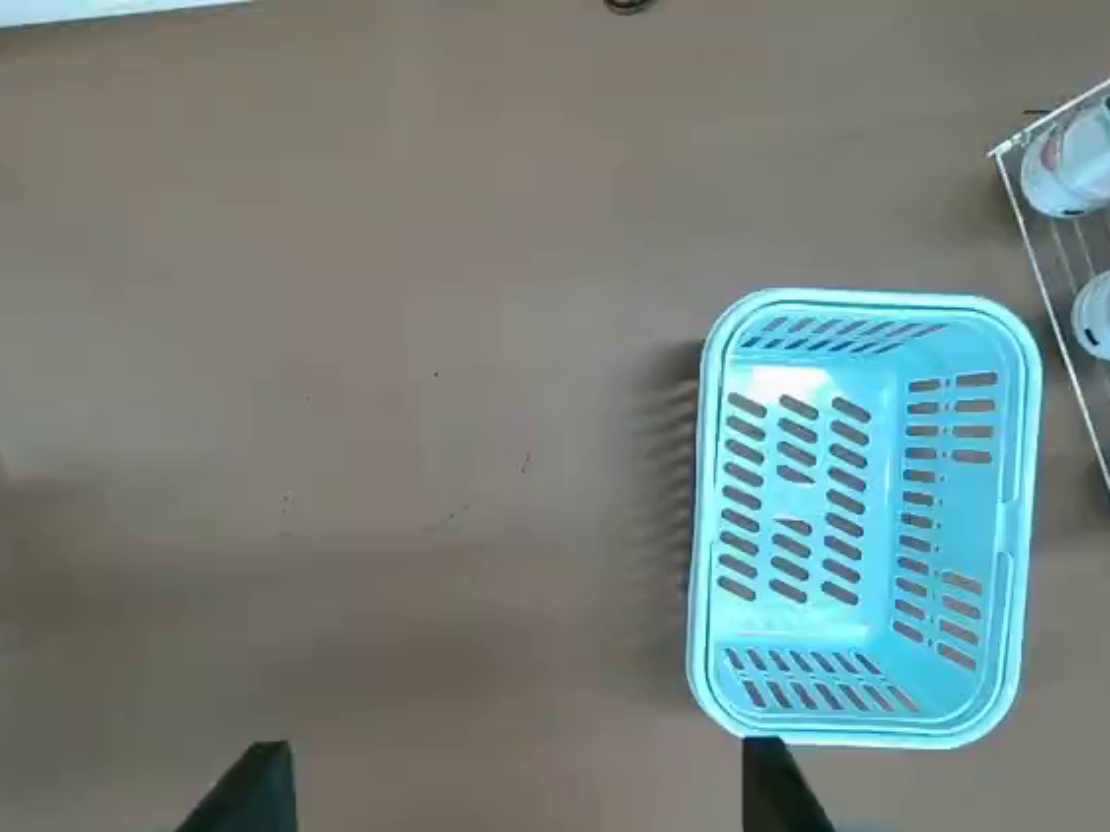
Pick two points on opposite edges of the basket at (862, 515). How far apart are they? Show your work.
Real size ≈ 27.3 cm
Edge pixels: (848, 746), (867, 293)
Apparent size = √((867 - 848)² + (746 - 293)²) = 453 px
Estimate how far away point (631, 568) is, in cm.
60.8
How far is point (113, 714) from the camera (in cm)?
61.7
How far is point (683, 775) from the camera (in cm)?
61.7
